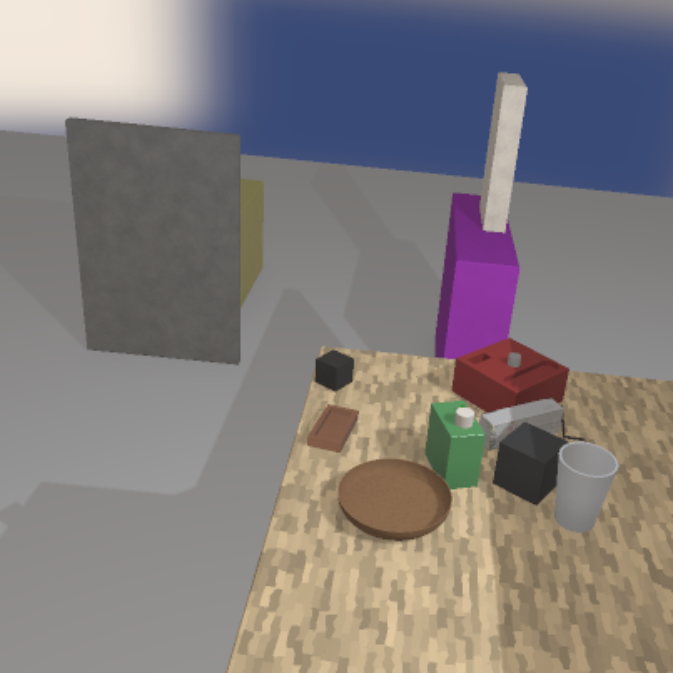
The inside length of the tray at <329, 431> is 6.8 cm.
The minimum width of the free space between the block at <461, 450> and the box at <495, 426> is 3.9 cm.
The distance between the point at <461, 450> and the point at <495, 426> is 10.2 cm.
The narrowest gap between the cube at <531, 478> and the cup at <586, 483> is 1.5 cm.
